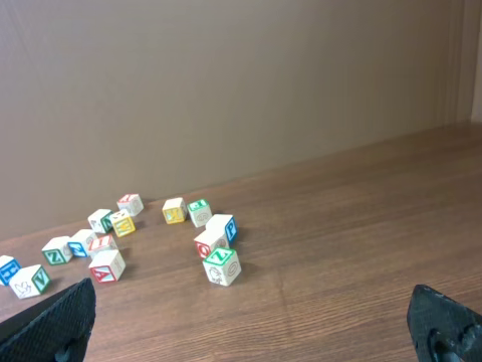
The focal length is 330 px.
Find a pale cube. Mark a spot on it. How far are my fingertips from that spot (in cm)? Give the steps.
Where the fingertips would meet: pixel (251, 299), depth ≈ 9.5 cm
Pale cube: pixel (222, 266), depth ≈ 37.0 cm
Forward = object depth - fingertip depth = 37.0 - 9.5 = 27.5 cm
Right of the fingertips ≈ -3.3 cm
Down from the fingertips ≈ 6.4 cm
Straight-line distance = √(forward² + right² + down²) = √(27.5² + (-3.3)² + 6.4²) = 28.4 cm
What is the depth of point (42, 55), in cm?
51.3
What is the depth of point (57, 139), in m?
0.570
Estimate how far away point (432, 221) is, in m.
0.408
